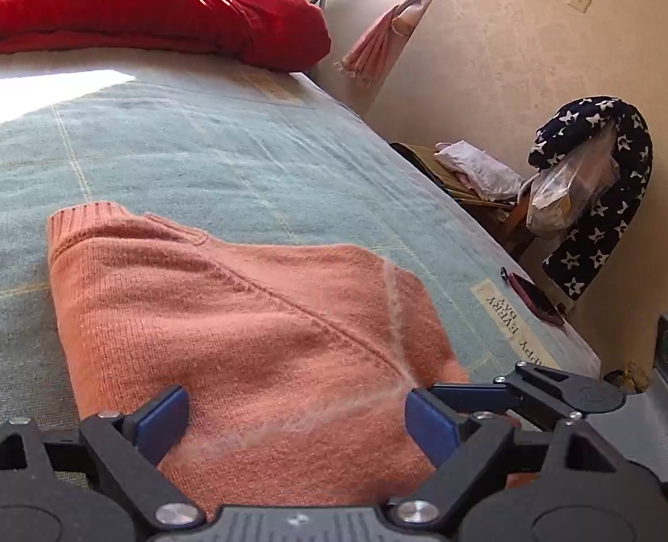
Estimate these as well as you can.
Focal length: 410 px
Question: please estimate depth for the point at (x=156, y=63)
Use inches. Number only.
Answer: 21.8

Question: Estimate the camera's range to the point at (x=446, y=292). Use inches. Number only.
Answer: 16.7

Question: Could you estimate how far the point at (x=354, y=323) is from the camera in inches? Number only.
Answer: 9.1

Question: Taking the point at (x=83, y=417) as the reference, how far behind it is the point at (x=586, y=69) in depth in inches? Number only.
Answer: 41.6

